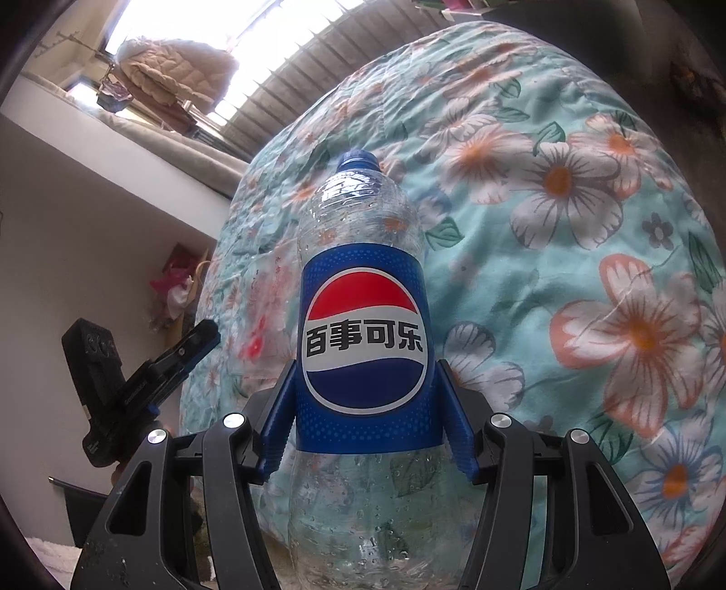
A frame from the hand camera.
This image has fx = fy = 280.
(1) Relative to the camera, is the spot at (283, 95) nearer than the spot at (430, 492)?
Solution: nope
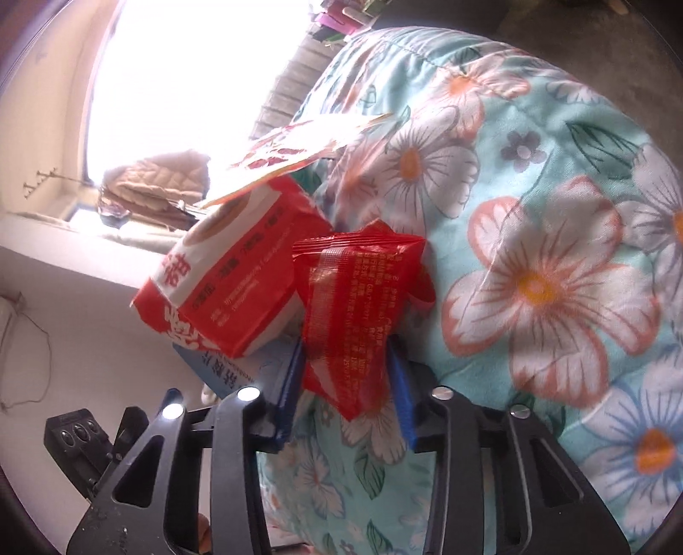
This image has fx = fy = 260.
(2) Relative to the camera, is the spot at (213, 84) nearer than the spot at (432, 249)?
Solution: nope
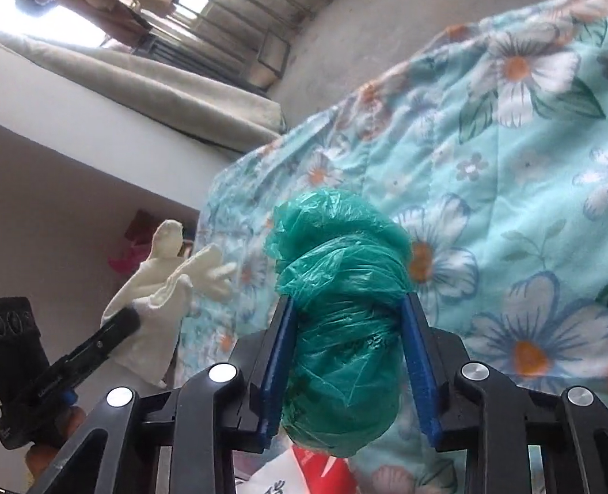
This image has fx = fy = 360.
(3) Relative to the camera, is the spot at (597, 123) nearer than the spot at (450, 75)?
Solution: yep
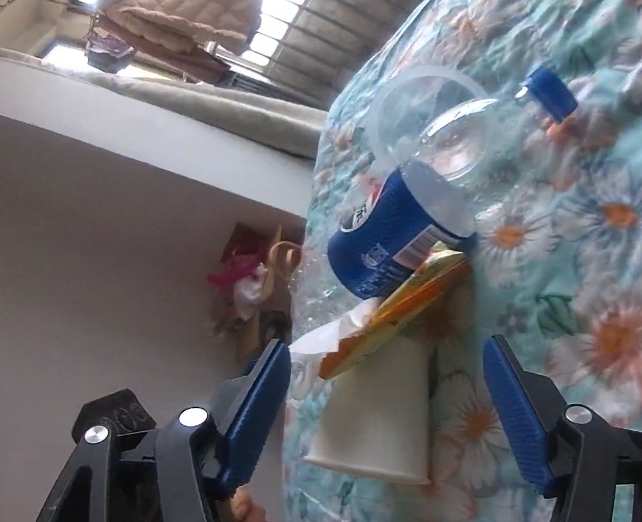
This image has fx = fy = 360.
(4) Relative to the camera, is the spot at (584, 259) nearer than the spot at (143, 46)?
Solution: yep
